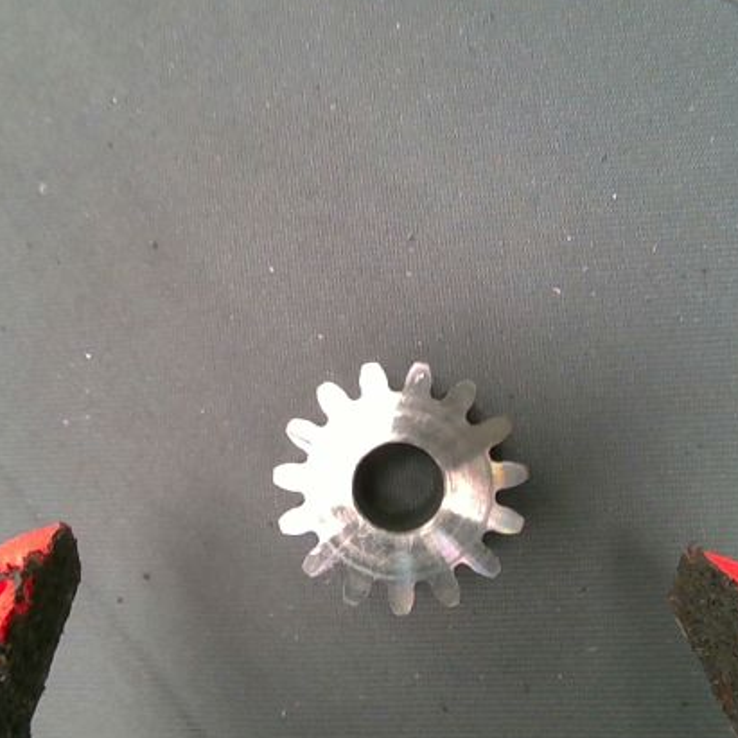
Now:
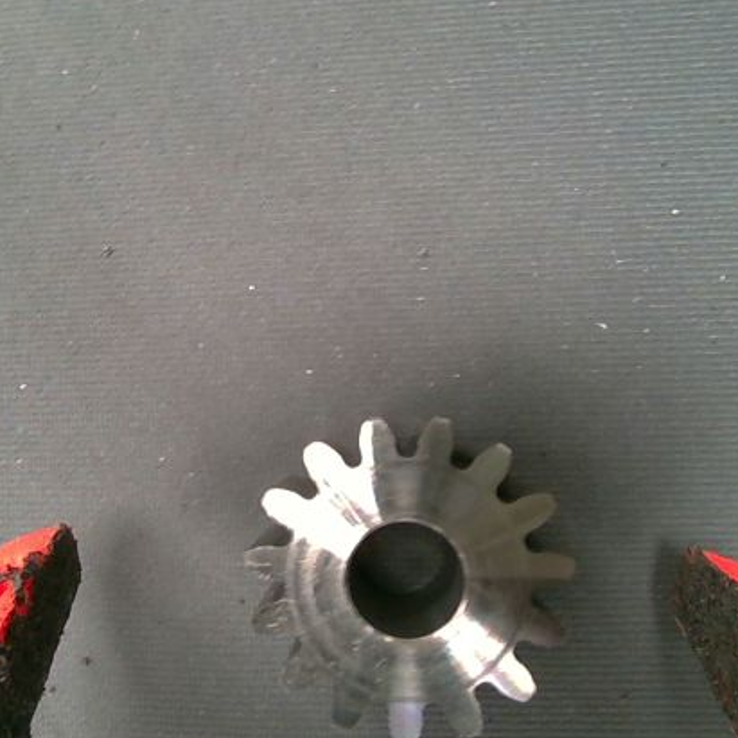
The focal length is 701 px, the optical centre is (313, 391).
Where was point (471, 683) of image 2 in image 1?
[450, 564]
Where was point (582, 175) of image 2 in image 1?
[538, 169]
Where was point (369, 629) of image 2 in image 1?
[372, 526]
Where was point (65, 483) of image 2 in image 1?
[125, 434]
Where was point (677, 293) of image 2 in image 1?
[617, 262]
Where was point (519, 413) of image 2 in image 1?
[491, 364]
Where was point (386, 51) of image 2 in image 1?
[375, 73]
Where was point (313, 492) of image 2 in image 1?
[324, 421]
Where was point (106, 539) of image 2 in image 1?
[160, 477]
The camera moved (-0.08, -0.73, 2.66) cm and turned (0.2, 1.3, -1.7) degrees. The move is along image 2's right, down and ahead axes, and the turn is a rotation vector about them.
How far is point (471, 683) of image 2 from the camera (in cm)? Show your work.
Match in image 1: (450, 564)
Lens distortion: small
Without the rotation = (450, 564) rotated by (-0.2, -1.3, 1.7) degrees = (428, 570)
Disparity in y = 570 - 683 = -113 px
Pixels from centre = 570 - 391 = 179 px
Depth = (focal length · move down - pixels from centre · move ahead) / disparity = (701 · (-0.73) - 179 · 2.66) / (-113) = (-511.73 - 476.14) / (-113) = -987.87 / (-113) = 8.7 cm
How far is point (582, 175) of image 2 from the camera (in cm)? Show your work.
Match in image 1: (538, 169)
Lens distortion: small
Without the rotation = (538, 169) rotated by (-0.2, -1.3, 1.7) degrees = (527, 180)
Disparity in x = 527 - 582 = -55 px
Pixels from centre = 527 - 313 = 214 px
Depth = (focal length · move right - pixels from centre · move ahead) / disparity = (701 · (-0.08) - 214 · 2.66) / (-55) = (-56.08 - 569.24) / (-55) = -625.32 / (-55) = 11.4 cm
